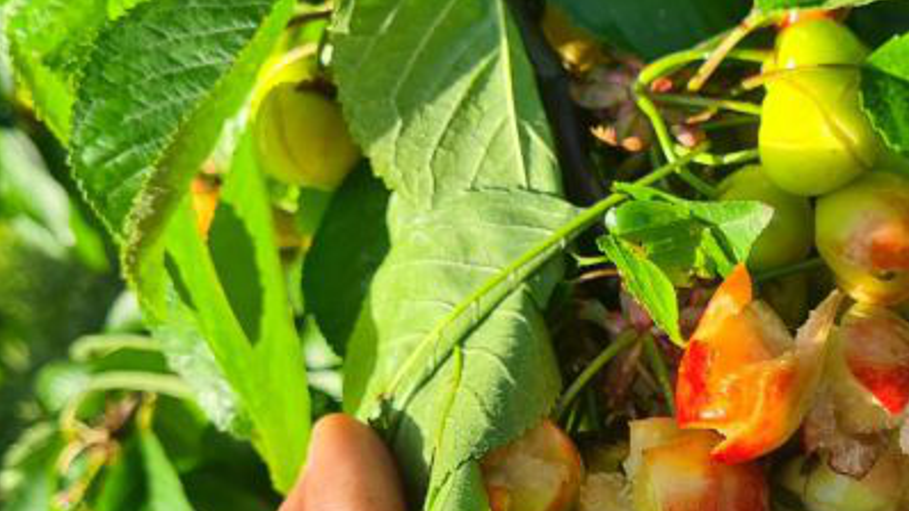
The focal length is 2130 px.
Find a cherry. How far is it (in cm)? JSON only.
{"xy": [750, 370], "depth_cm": 31.9}
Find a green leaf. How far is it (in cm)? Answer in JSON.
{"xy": [460, 347], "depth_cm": 34.6}
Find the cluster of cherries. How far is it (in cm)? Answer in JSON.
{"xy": [775, 386], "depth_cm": 32.1}
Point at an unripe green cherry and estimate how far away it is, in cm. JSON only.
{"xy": [855, 493], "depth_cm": 33.3}
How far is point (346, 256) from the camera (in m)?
0.396
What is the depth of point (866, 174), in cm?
33.8
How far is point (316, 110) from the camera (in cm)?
39.2
